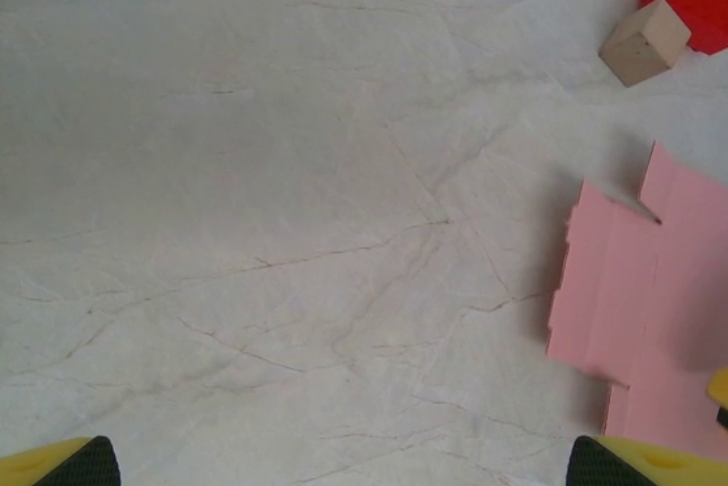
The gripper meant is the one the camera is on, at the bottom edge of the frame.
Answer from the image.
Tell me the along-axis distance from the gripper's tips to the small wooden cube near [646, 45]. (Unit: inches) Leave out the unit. 9.7
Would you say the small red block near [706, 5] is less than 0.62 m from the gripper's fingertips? Yes.
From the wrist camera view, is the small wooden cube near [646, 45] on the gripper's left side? No.
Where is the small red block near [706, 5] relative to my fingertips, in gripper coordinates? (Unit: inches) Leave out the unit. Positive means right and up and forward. 8.9, 3.2, 11.1
